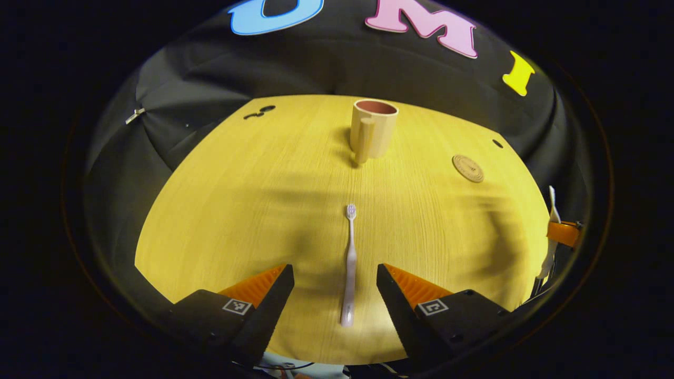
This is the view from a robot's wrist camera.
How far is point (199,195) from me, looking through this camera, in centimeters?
About 22.6 cm.
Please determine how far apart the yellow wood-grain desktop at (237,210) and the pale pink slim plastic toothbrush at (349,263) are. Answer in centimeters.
About 17.4 cm.
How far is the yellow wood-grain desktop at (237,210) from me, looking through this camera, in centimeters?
About 21.4 cm.
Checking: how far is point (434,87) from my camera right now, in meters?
About 0.372 m.
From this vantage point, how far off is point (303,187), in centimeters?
About 24.5 cm.
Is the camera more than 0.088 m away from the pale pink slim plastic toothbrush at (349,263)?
Yes.
